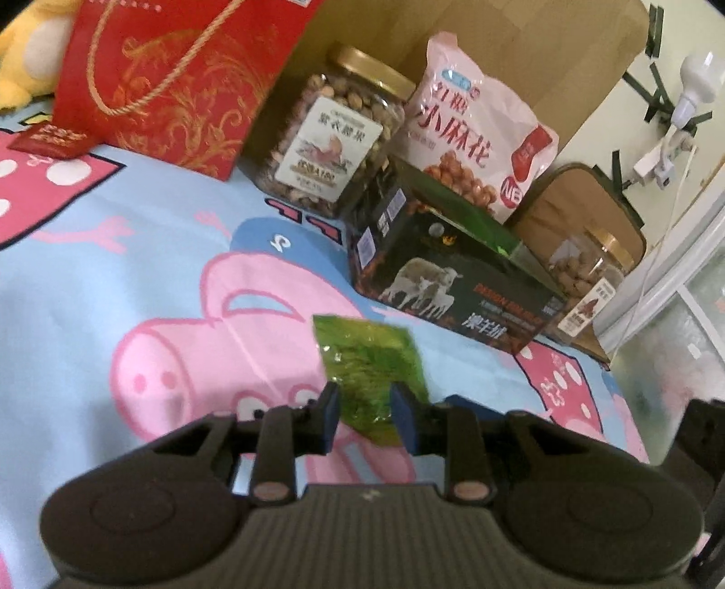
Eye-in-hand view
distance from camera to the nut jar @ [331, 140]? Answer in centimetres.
25.5 centimetres
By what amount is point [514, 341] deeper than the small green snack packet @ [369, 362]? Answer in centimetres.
11.7 centimetres
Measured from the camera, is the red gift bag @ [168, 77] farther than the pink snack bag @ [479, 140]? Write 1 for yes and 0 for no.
0
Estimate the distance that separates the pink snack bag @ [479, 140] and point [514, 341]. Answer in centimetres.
22.0 centimetres
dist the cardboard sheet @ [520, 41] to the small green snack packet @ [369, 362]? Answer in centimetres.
41.2 centimetres
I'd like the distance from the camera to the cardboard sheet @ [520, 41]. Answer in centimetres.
28.1 centimetres
